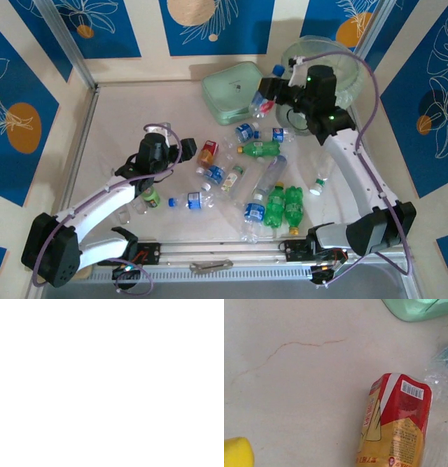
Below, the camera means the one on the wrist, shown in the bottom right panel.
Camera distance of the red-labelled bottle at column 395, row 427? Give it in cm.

20.9 cm

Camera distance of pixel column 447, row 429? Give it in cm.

23.9 cm

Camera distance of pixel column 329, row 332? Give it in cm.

28.9 cm

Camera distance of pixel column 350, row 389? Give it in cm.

27.2 cm

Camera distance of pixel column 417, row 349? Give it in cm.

32.4 cm

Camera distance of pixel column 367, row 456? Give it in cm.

21.0 cm

